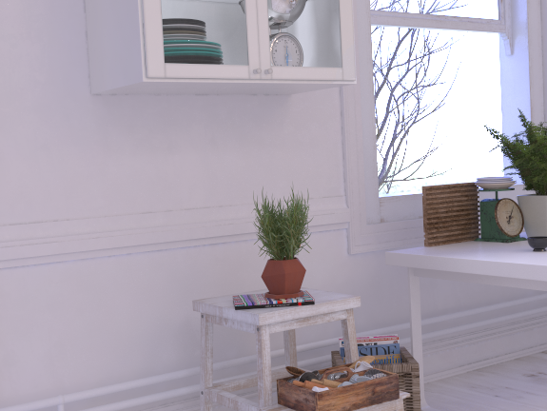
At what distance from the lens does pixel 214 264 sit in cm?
308

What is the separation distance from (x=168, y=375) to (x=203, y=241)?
0.49m

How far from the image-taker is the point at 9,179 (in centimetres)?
264

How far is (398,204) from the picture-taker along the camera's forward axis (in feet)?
12.0

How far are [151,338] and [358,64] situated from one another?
4.58 feet

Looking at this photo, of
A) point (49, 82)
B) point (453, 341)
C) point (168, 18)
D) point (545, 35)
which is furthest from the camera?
point (545, 35)

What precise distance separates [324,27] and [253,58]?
32 centimetres

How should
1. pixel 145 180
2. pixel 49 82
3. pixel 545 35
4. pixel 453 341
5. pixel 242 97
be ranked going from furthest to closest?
pixel 545 35
pixel 453 341
pixel 242 97
pixel 145 180
pixel 49 82

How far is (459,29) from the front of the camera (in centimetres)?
399

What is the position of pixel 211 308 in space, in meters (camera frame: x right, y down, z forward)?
(-0.20, 0.33, 2.71)

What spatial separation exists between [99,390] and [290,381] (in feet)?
2.19

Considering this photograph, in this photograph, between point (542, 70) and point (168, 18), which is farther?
point (542, 70)

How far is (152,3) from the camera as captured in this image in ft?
8.14

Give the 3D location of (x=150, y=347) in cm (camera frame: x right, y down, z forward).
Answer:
(-43, 49, 293)

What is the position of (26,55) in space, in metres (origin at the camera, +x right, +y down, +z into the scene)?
(-0.78, -0.47, 2.67)

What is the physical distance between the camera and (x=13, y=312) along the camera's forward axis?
104 inches

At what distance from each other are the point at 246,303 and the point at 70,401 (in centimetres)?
66

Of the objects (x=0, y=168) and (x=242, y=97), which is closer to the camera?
(x=0, y=168)

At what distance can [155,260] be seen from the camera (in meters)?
2.94

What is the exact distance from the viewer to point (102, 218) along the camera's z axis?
282 centimetres

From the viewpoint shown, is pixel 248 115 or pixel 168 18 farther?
pixel 248 115

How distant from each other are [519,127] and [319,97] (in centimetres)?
136

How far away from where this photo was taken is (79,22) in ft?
9.08
